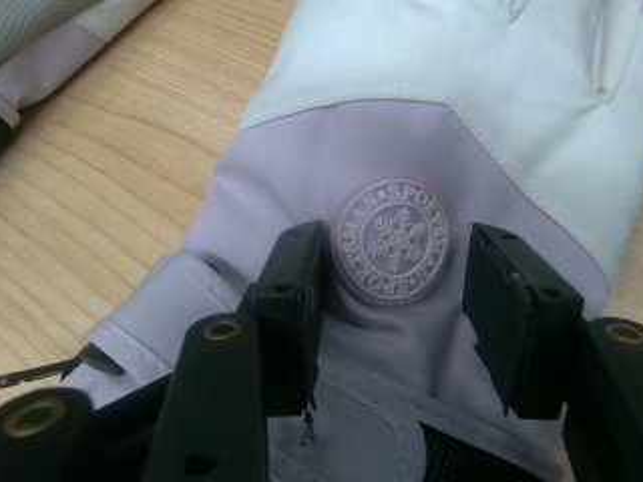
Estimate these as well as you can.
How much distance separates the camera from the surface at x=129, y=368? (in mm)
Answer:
88 millimeters
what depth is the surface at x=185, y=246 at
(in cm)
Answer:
11.3 centimeters
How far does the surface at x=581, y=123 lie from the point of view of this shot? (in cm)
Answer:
10.5 centimeters
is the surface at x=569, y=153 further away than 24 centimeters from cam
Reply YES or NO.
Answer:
NO
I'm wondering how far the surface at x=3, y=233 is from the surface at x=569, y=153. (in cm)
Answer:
17.0 centimeters
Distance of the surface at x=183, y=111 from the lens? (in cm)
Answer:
15.7 centimeters
